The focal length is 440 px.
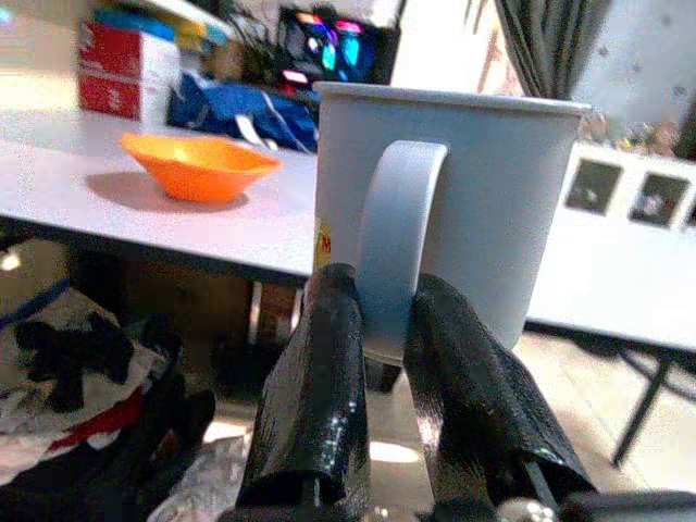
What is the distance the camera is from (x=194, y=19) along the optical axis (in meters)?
1.110

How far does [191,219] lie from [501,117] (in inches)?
16.72

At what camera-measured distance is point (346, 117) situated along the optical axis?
0.385 ft

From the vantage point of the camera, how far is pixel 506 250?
11.7 cm

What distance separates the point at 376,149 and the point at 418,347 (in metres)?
0.052

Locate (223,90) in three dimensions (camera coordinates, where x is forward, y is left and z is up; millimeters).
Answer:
(1130, 316, 417)

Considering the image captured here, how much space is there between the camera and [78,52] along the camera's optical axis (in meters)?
1.022

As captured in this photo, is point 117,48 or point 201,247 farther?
point 117,48

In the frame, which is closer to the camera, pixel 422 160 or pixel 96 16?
pixel 422 160

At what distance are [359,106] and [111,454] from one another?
91.6 centimetres

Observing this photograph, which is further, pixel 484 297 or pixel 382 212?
pixel 484 297

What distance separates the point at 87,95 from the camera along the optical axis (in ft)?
3.481

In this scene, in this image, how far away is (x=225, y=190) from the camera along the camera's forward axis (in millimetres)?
535

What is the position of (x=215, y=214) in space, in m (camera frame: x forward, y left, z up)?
(0.502, 0.149, 0.045)

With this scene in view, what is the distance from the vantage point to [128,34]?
1004mm

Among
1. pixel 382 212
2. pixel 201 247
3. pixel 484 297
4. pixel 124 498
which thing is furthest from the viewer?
pixel 124 498

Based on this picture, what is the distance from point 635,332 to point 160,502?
896mm

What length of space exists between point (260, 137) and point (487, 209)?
1108 mm

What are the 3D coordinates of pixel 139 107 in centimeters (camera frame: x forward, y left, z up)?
(105.7, 49.5, 35.1)

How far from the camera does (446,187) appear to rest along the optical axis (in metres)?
0.107

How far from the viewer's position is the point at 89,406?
0.854 metres

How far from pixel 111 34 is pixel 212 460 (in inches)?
38.85

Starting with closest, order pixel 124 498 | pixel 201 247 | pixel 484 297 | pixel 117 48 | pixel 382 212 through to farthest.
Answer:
1. pixel 382 212
2. pixel 484 297
3. pixel 201 247
4. pixel 124 498
5. pixel 117 48
